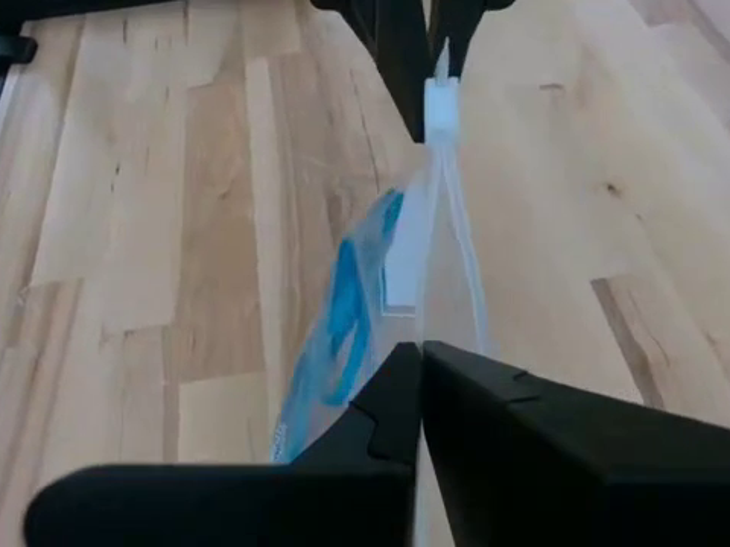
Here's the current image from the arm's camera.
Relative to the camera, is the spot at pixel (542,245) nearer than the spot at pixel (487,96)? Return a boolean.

true

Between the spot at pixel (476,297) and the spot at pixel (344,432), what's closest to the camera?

the spot at pixel (344,432)

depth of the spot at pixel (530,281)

around 26.7 cm

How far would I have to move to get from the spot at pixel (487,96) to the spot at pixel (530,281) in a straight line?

around 14.9 cm

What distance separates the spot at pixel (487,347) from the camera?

around 24.9 cm

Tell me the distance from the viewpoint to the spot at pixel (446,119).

around 13.0 cm

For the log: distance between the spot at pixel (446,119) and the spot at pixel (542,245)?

around 17.0 cm

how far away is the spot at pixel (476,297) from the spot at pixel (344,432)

around 20.5 cm

